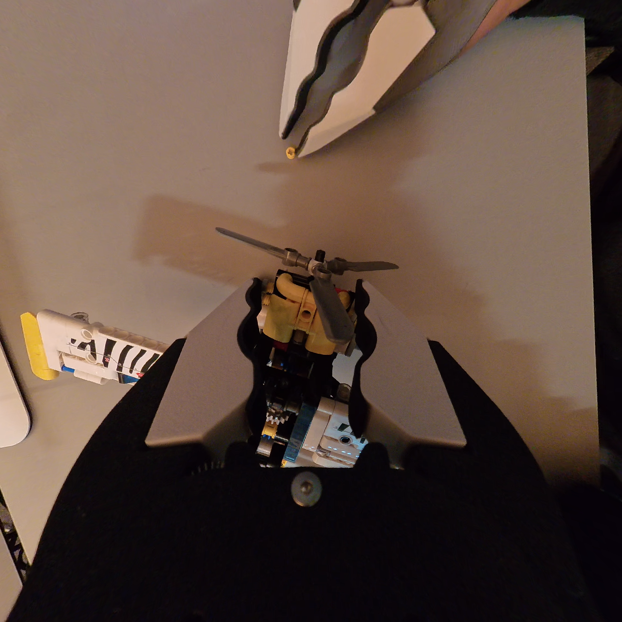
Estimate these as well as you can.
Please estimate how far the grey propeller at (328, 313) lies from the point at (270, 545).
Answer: approx. 2.7 inches
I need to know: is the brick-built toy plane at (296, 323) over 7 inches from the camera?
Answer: nope
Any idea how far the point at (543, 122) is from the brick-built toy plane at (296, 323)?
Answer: approx. 9.5 inches
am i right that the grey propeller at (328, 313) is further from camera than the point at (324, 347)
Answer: nope
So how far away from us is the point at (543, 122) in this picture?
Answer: approx. 7.7 inches
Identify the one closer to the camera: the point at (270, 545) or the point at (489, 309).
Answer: the point at (270, 545)
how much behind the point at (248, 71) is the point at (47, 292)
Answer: approx. 1.4 inches
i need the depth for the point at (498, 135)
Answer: approx. 7.8 inches
